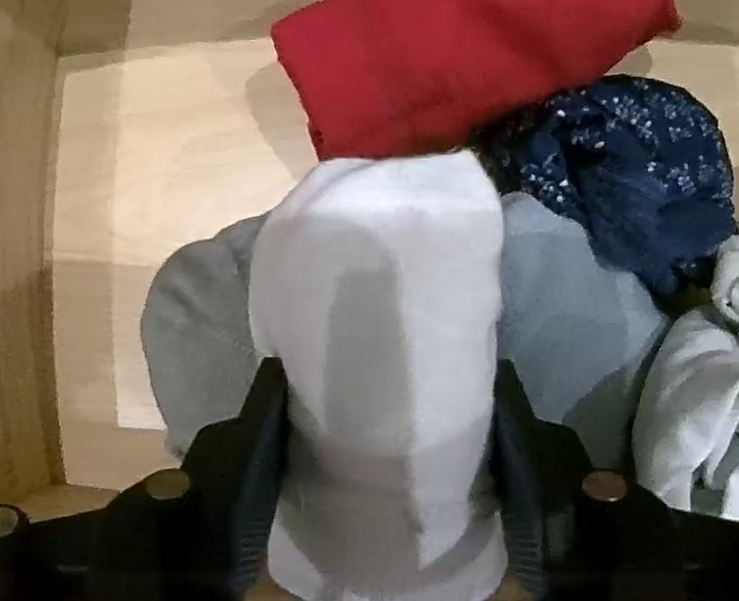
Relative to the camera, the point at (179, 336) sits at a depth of 6.1 inches.
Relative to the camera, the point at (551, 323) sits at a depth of 5.6 inches.
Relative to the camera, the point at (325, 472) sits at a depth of 4.3 inches.
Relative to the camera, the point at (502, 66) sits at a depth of 5.9 inches.
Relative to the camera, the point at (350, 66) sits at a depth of 5.8 inches.
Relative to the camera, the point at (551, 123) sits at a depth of 5.7 inches.
